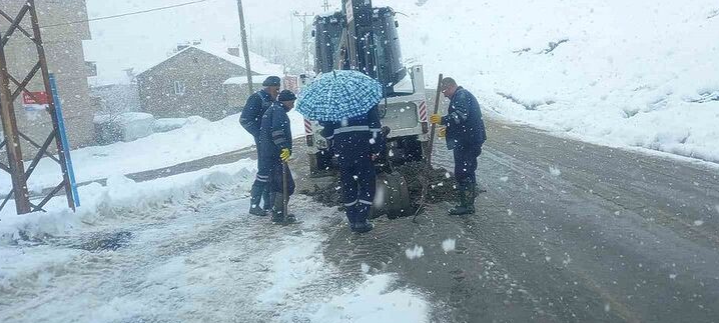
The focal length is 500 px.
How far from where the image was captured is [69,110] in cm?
3324

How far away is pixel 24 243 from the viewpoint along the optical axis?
6028mm

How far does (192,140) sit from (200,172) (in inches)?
804

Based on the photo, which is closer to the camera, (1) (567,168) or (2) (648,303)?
(2) (648,303)

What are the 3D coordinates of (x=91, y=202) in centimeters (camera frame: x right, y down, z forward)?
(-395, 61, 748)

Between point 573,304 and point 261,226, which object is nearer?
point 573,304

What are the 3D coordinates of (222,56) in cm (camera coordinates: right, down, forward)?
(-1204, -927, 4450)

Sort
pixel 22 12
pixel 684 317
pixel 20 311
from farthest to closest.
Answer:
pixel 22 12
pixel 20 311
pixel 684 317

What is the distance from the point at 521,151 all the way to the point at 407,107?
385 cm

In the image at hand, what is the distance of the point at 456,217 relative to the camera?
644 cm

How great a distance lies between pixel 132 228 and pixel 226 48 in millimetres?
51605

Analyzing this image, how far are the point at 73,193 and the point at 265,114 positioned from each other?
3.86 meters

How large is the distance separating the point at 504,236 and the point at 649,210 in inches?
80.2

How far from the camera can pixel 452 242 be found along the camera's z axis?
18.1ft

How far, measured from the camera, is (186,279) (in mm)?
4989

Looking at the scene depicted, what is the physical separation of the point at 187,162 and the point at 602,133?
1542 cm

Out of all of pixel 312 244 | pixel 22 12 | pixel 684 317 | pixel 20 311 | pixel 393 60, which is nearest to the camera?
pixel 684 317

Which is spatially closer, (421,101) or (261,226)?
(261,226)

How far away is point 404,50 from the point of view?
51.8 metres

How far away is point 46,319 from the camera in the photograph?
4.25m

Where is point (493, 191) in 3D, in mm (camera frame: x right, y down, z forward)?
(2052, 460, 7654)

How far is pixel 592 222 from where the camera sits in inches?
230

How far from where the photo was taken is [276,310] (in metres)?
4.18
